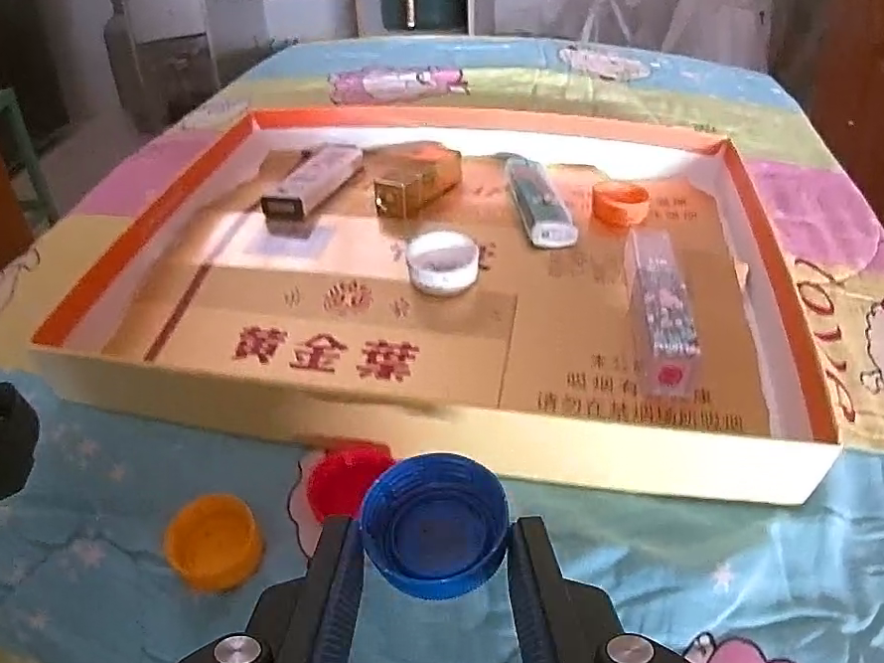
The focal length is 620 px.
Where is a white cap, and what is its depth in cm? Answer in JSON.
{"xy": [442, 261], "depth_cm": 25.5}
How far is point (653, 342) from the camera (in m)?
0.210
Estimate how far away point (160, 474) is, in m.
0.204
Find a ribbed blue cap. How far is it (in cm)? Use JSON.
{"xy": [434, 525], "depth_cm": 12.5}
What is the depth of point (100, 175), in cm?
191.6
